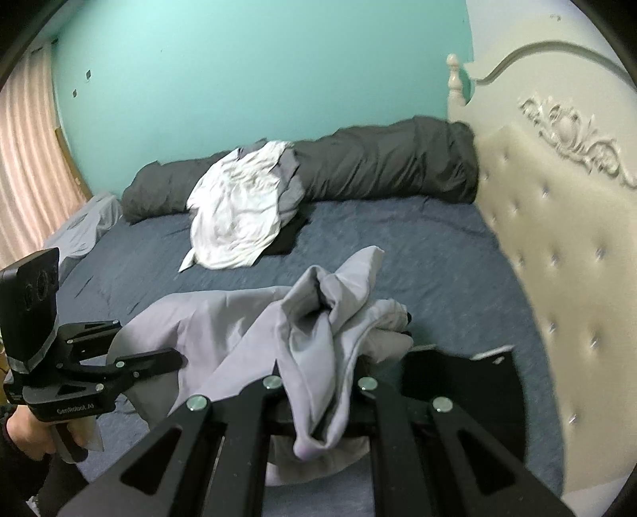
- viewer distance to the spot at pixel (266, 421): 0.067m
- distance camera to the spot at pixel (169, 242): 0.875m
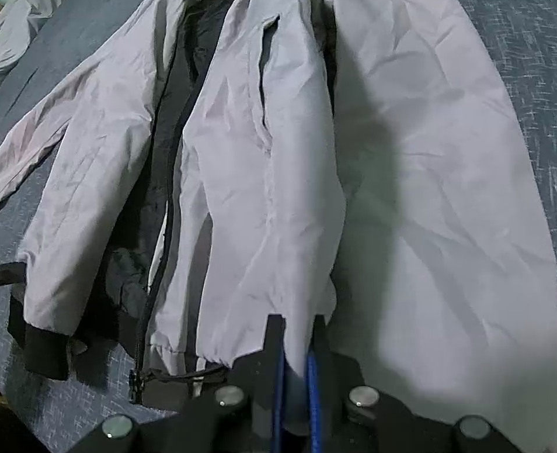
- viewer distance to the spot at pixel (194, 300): 0.221m
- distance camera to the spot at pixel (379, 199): 0.209m
